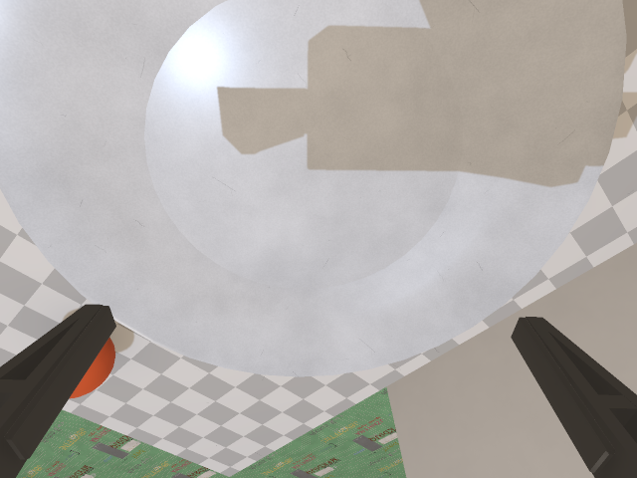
Quick one: how much further out is the spot at x=307, y=442 than the plate seen at x=305, y=163 (millimetres)? Answer: In this image, the spot at x=307, y=442 is behind the plate seen at x=305, y=163 by roughly 1312 millimetres.
What's the range from the camera to the spot at x=276, y=329 (millimetres)? Answer: The z-distance from the camera to the spot at x=276, y=329 is 223 millimetres.
Estimate the true distance between the plate seen at x=305, y=163 and the spot at x=568, y=75. I need it in millimetres. Answer: The plate seen at x=305, y=163 and the spot at x=568, y=75 are 113 millimetres apart.
Give me the difference in range between the spot at x=75, y=393 and the spot at x=600, y=4, the first being farther. I need it in millimetres. Answer: Along the optical axis, the spot at x=75, y=393 is offset behind the spot at x=600, y=4 by 79 millimetres.
Does the spot at x=568, y=75 lie beyond 300 millimetres of the camera? Yes or no? Answer: No
Identify whichever of the spot at x=100, y=450 and the spot at x=415, y=316 lies farther from the camera. Answer: Of the pair the spot at x=100, y=450 and the spot at x=415, y=316, the one farther out is the spot at x=100, y=450.
